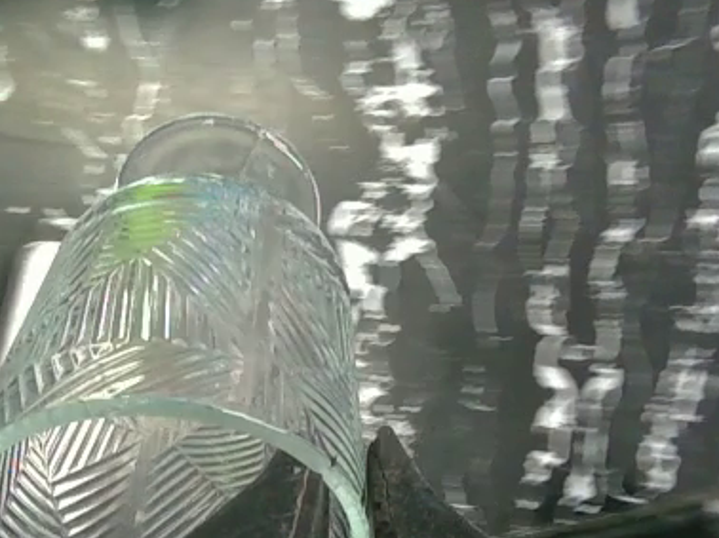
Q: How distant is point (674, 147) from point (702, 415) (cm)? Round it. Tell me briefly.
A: Looks like 20 centimeters.
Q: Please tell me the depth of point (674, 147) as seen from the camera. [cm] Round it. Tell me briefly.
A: Its depth is about 50 centimeters.
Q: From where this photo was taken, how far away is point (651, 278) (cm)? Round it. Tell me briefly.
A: About 51 centimeters.
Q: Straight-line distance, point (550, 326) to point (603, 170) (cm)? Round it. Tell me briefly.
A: That's roughly 10 centimeters.
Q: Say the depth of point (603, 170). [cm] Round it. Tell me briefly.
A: I'd estimate 48 centimeters.
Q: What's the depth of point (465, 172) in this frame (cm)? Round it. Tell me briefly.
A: The camera is 43 centimeters from point (465, 172).
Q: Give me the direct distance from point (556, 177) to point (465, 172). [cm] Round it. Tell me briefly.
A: That's roughly 7 centimeters.
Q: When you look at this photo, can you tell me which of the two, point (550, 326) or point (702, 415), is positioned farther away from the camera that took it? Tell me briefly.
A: Point (702, 415), it's more distant.
